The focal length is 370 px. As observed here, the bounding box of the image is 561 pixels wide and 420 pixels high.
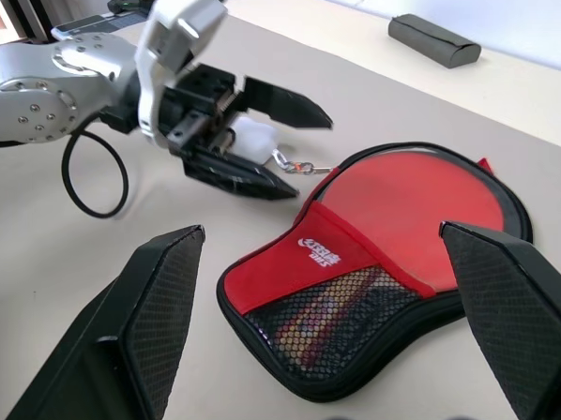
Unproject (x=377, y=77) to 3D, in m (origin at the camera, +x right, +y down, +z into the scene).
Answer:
(0.137, -0.187, 0.517)

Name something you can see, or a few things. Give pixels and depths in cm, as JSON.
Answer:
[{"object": "white pom-pom", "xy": [253, 138], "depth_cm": 37.6}]

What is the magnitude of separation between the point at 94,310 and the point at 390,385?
223 millimetres

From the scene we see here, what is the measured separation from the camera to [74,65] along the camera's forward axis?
0.27m

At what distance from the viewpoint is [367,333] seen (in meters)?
0.24

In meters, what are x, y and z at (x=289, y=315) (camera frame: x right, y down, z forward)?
(0.006, 0.070, 0.248)

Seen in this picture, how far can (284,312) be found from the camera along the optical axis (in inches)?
9.84

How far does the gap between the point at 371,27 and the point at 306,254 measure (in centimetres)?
53.6

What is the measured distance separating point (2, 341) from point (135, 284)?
0.27 metres

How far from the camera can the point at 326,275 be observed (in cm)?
26.9

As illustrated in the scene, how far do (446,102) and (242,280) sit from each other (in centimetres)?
36.2

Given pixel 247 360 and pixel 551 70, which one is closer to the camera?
pixel 247 360

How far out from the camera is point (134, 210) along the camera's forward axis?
0.34 metres

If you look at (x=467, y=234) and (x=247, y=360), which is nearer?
(x=467, y=234)

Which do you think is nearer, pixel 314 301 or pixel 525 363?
pixel 525 363

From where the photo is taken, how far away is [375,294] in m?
0.26

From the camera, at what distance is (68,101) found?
0.26m

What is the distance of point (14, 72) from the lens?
243mm
